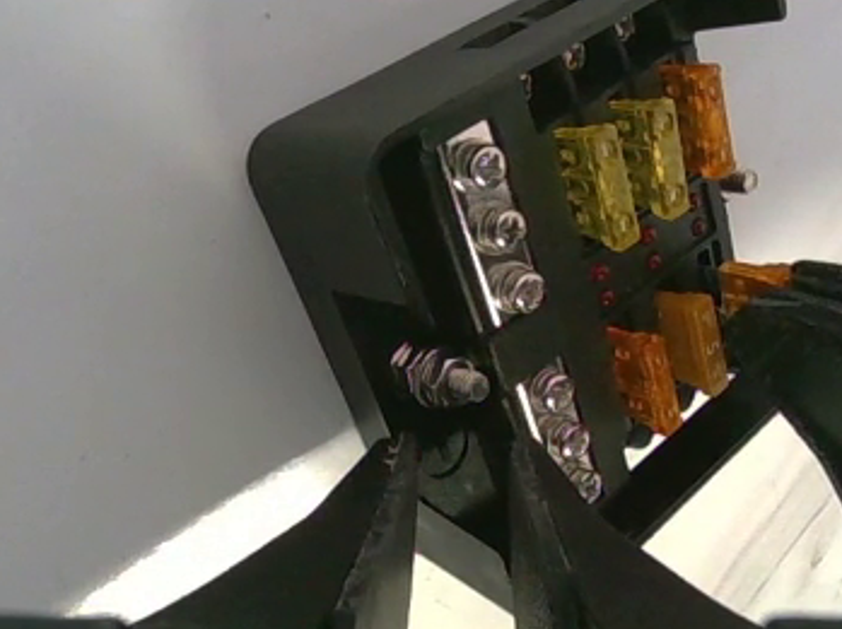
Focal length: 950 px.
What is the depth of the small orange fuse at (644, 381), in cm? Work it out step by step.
Real span ≈ 1.7 cm
Opposite edges: (634, 333), (655, 429)
Apparent span = sqrt((655 - 634)^2 + (429 - 333)^2) = 98 px
Depth = focal length * real span / apparent span = 950 * 1.7 / 98 = 16.5 cm
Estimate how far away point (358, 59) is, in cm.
14.7
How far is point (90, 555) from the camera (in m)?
0.14
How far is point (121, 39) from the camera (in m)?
0.12
